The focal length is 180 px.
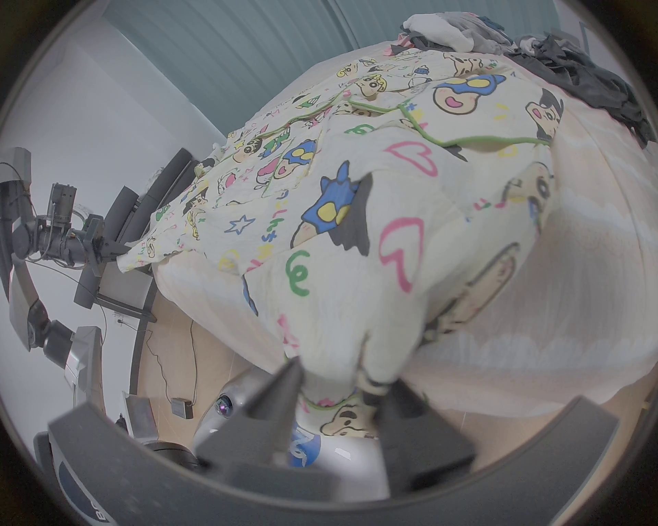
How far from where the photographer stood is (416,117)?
0.277ft

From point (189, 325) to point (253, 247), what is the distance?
1.171m

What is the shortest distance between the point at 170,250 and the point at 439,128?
30.7cm

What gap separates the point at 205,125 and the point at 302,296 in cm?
231.7

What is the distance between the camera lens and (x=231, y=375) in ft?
2.009

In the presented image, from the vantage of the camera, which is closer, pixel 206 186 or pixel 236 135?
pixel 206 186

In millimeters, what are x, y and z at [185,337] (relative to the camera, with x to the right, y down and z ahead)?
(-871, 457, 852)

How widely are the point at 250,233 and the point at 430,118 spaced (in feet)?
0.458

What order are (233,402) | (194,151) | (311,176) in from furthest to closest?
(194,151) → (233,402) → (311,176)

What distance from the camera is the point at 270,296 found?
9.2cm

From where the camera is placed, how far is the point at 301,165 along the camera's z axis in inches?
4.98

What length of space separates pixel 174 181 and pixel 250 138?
174.9 centimetres

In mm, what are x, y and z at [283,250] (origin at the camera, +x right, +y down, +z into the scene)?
(-25, -7, 97)

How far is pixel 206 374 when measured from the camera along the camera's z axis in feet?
2.184

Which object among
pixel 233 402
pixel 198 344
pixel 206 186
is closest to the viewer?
pixel 206 186

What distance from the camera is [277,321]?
88mm

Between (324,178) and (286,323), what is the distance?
8.1 cm

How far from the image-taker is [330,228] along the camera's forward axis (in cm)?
8.6

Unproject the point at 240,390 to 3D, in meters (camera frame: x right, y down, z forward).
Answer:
(-0.165, 0.239, 0.267)

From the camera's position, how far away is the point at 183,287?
162 mm

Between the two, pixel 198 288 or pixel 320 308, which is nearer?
pixel 320 308

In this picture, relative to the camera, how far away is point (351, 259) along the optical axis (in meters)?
0.074

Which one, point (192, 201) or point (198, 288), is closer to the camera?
point (198, 288)
